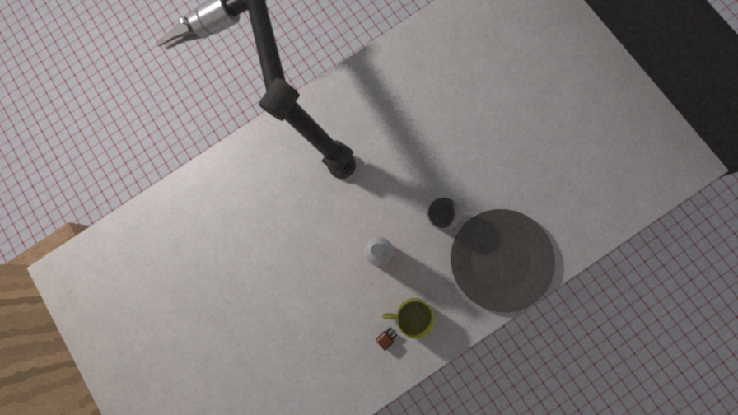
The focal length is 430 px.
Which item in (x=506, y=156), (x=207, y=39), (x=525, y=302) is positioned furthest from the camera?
(x=207, y=39)

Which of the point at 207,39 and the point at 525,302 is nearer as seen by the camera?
the point at 525,302

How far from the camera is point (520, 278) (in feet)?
3.644

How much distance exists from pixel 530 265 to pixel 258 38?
851 millimetres

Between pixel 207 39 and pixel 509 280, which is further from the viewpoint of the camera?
pixel 207 39

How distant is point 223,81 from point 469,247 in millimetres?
1647

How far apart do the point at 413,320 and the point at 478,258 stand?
232 millimetres

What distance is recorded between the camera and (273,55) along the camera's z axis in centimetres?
90.7

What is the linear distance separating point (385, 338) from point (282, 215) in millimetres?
423

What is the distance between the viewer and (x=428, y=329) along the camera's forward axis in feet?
3.456

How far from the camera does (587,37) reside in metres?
1.198

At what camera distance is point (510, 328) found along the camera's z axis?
1.939m

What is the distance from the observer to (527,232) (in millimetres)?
1120

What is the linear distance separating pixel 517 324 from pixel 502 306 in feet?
3.123

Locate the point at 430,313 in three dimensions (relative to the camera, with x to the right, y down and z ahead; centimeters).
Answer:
(15.8, 27.2, 111.2)

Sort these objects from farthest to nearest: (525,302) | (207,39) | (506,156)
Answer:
(207,39) > (506,156) > (525,302)

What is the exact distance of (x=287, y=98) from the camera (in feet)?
2.805

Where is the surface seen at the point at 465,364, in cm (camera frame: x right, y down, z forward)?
(43.1, 69.9, 192.9)

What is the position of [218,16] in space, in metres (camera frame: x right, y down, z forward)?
(-0.358, -0.455, 1.033)

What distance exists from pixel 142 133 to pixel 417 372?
6.062 feet

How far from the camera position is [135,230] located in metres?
1.198

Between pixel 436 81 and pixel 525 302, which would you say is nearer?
pixel 525 302

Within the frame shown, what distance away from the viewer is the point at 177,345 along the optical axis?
1144mm
